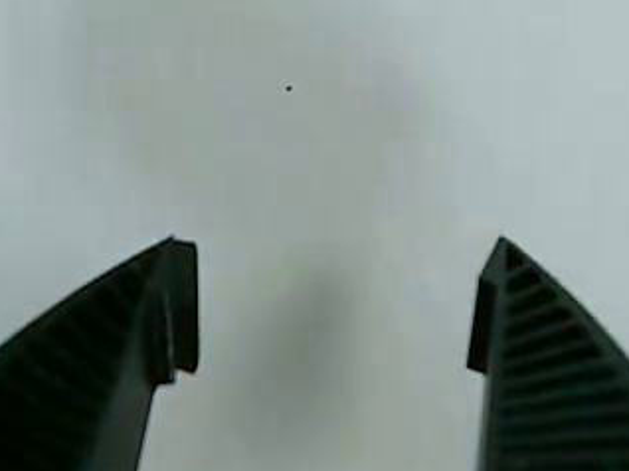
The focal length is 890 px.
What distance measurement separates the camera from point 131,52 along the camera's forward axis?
199 mm

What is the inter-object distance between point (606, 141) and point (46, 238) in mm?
125

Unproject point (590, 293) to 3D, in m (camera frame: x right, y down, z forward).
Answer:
(0.049, 0.010, 0.165)

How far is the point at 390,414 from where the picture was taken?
17.9 centimetres

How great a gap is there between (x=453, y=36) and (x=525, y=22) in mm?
13

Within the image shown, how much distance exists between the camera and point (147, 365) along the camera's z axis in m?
0.117

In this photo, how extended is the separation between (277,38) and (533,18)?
52 mm

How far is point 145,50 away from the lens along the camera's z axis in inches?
7.79

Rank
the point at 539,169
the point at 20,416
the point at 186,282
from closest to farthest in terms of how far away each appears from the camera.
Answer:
the point at 20,416, the point at 186,282, the point at 539,169

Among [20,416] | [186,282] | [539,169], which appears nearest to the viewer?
[20,416]

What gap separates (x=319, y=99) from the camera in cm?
18.3

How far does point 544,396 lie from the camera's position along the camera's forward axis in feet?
0.332

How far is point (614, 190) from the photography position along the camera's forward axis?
163 mm

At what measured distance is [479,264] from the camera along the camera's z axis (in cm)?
17.2

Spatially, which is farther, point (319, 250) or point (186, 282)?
point (319, 250)

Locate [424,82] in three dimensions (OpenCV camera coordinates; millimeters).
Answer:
(22, -30, 175)

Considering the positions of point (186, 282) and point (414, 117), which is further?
point (414, 117)

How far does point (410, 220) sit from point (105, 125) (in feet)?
0.245

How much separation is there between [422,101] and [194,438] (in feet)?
0.281

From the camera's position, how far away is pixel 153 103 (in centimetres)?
19.7

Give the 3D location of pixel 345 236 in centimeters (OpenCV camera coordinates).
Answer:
(0.6, 0.0, 18.2)

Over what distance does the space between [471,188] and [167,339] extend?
73mm

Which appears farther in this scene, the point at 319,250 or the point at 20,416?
the point at 319,250
